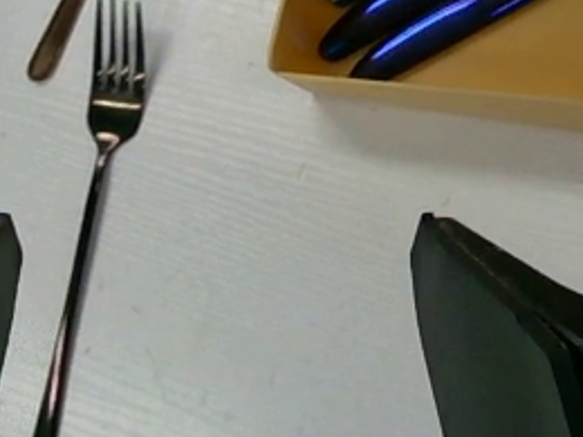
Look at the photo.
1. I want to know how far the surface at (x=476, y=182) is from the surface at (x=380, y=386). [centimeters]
8.3 cm
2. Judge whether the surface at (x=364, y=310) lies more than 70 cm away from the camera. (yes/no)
No
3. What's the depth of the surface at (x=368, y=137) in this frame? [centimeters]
33.7 cm
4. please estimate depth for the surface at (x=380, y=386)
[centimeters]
33.8 cm
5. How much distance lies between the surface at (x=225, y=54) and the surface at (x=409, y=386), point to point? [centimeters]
14.3 cm
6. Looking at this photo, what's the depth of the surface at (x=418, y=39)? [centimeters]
32.5 cm
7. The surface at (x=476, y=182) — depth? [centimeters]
33.1 cm
